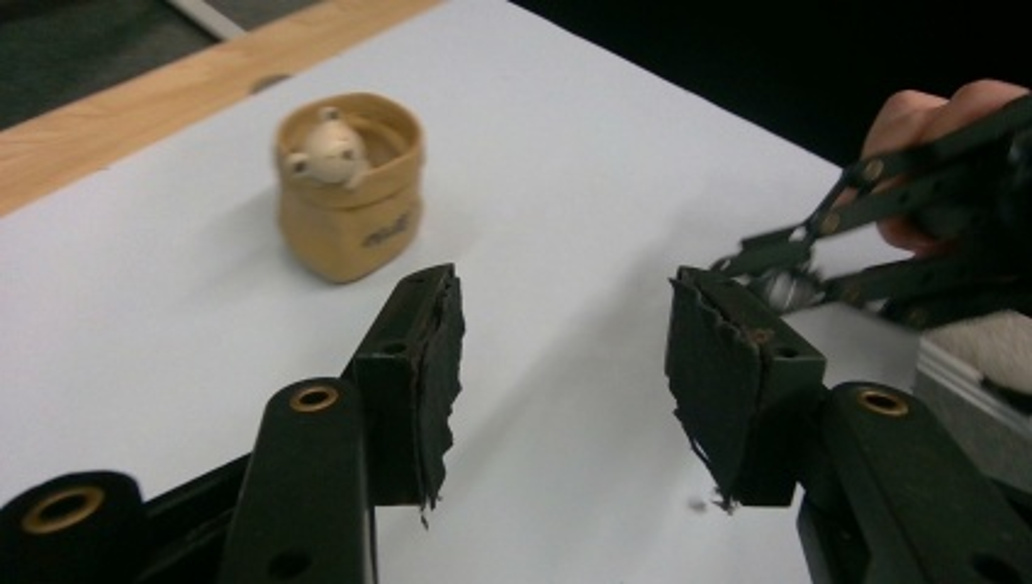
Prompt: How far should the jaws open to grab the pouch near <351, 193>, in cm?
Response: Approximately 7.4 centimetres.

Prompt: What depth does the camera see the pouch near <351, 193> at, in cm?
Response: Approximately 26.1 centimetres.

